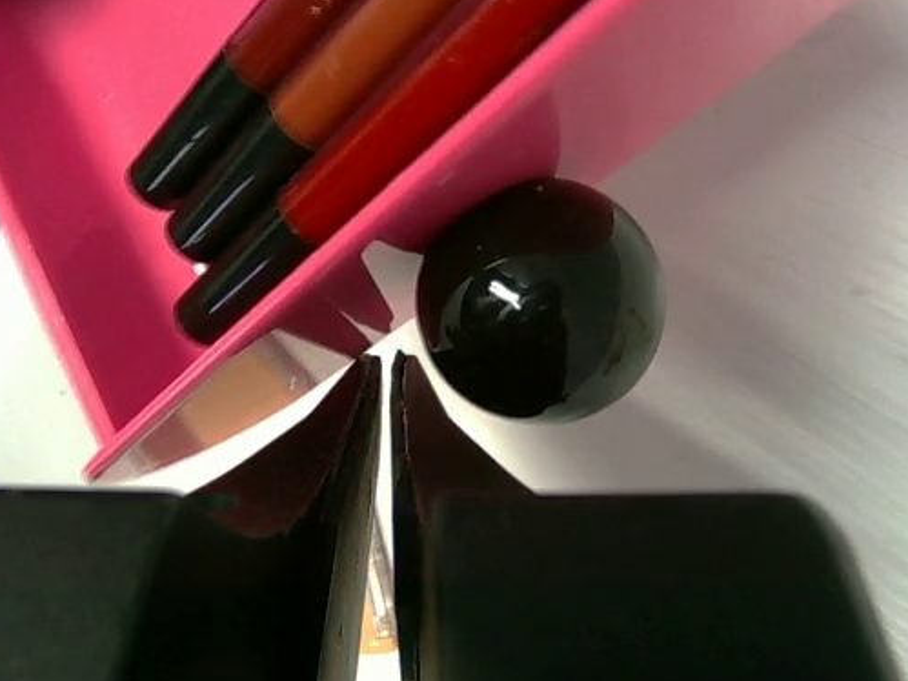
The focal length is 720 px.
[request] Fingertips: closer than 100 mm to the round black knob seen at column 539, row 286? Reply YES or NO.
[reply] YES.
